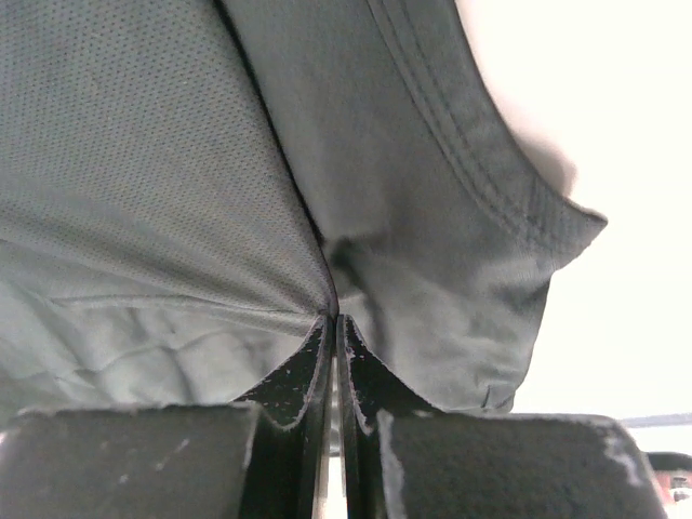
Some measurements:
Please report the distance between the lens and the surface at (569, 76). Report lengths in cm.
Approximately 8.6 cm.
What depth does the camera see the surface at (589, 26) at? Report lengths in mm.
Approximately 78 mm.
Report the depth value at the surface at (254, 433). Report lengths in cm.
The surface at (254, 433) sits about 3.2 cm away.
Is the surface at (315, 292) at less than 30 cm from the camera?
yes
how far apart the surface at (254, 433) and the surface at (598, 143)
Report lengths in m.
0.100 m
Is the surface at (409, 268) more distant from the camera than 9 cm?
yes
